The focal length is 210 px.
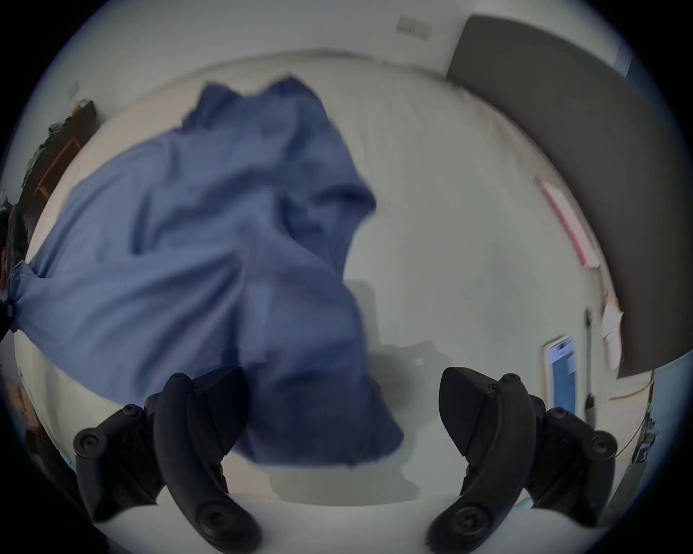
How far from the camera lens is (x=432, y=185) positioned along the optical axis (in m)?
0.18

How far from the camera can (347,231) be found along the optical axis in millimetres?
146

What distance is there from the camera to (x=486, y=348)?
0.12 meters

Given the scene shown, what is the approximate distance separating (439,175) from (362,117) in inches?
5.10

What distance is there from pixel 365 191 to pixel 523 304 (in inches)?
7.02

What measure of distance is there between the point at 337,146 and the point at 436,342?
0.641 ft

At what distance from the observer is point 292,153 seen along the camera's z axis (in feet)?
0.55

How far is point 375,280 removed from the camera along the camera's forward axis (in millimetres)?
133

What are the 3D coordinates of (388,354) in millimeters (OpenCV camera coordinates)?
(26, 48, 121)

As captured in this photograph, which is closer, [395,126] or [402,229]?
[402,229]

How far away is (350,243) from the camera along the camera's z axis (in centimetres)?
14.3

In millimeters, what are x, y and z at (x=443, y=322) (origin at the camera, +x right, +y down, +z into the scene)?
(67, 31, 129)

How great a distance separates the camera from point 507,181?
215mm

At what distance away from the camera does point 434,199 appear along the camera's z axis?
169 millimetres

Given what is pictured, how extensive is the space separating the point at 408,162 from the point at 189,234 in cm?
21.2

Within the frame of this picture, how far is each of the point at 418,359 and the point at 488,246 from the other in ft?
0.41

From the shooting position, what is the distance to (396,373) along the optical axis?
11.8 centimetres

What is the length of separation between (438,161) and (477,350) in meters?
0.20

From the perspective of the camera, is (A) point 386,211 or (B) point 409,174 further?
(B) point 409,174

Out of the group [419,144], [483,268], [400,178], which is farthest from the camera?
[419,144]

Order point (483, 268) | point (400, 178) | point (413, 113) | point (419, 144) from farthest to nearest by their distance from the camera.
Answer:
point (413, 113) > point (419, 144) > point (400, 178) > point (483, 268)

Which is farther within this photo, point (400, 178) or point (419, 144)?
point (419, 144)

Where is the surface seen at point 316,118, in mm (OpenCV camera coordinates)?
(-37, -189, 195)
